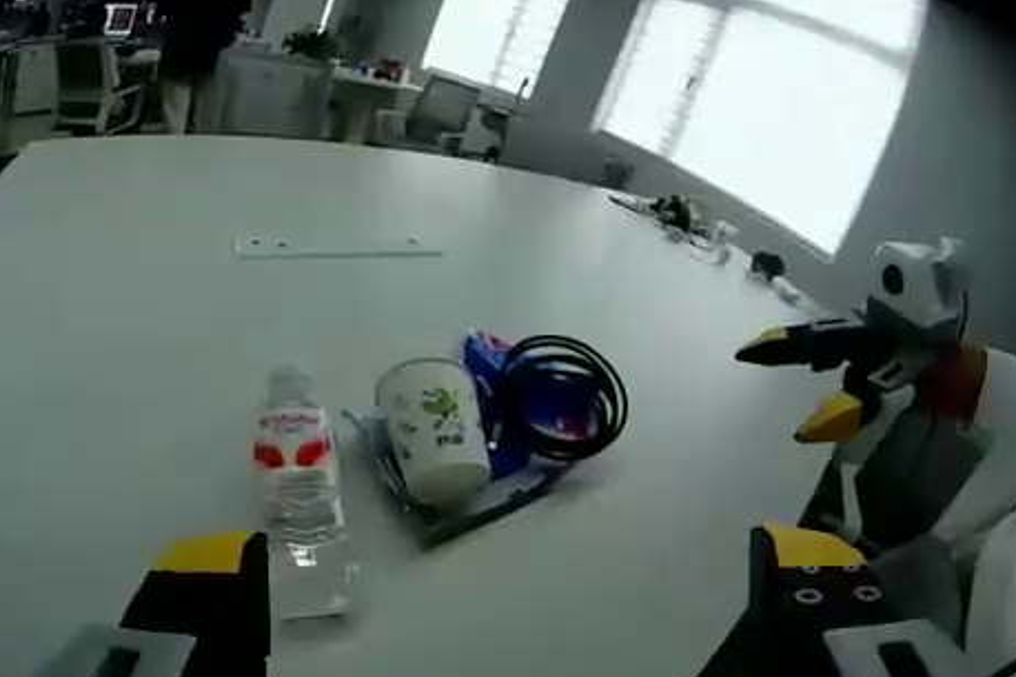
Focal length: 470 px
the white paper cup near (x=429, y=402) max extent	3.8 in
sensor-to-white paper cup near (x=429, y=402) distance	11.2 in
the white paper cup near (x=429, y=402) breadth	2.2 in
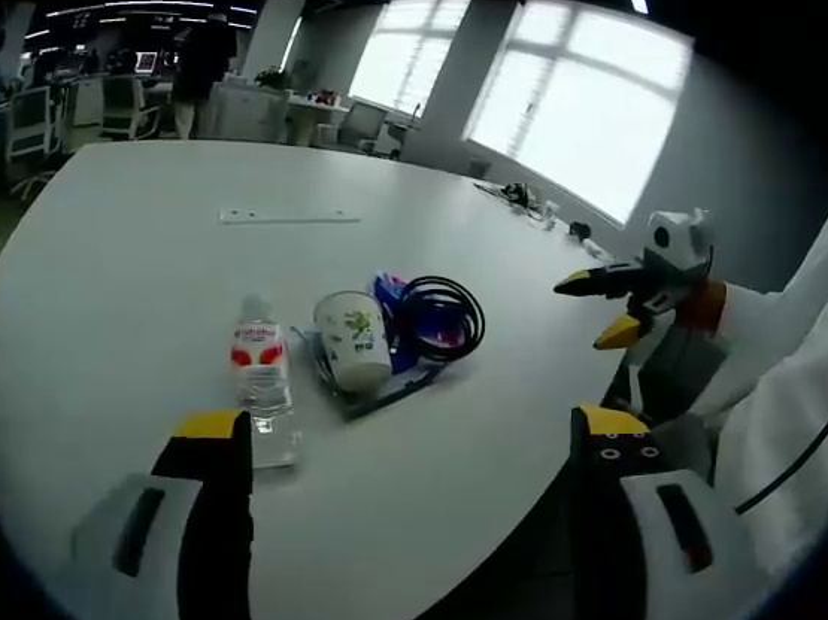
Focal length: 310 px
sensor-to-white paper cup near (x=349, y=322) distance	10.9 in
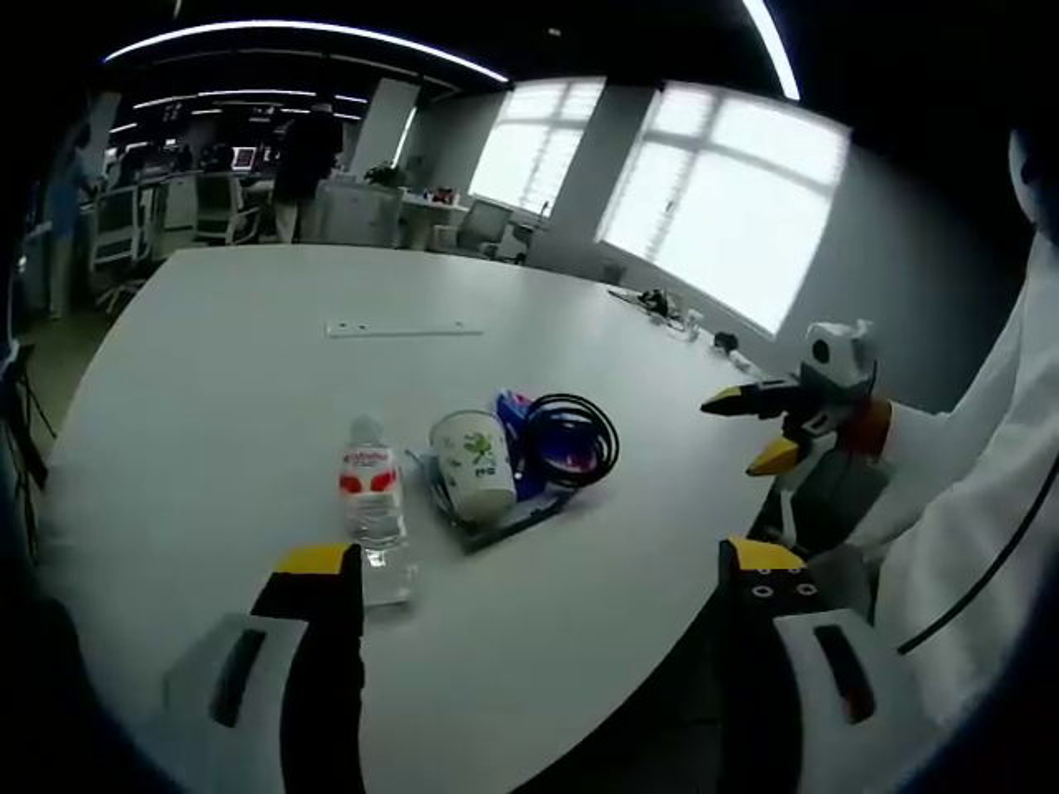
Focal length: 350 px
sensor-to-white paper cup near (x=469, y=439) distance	11.2 in
